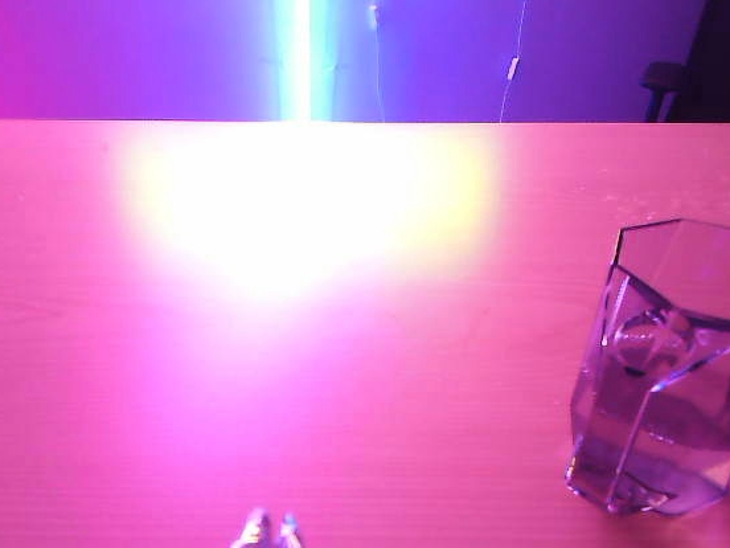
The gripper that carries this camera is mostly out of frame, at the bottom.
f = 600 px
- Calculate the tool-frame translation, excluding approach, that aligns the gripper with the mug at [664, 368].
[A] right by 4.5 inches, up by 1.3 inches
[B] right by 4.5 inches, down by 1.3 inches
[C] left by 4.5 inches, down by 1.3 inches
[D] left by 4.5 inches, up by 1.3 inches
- B
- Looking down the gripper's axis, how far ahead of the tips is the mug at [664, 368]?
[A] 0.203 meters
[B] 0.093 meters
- B
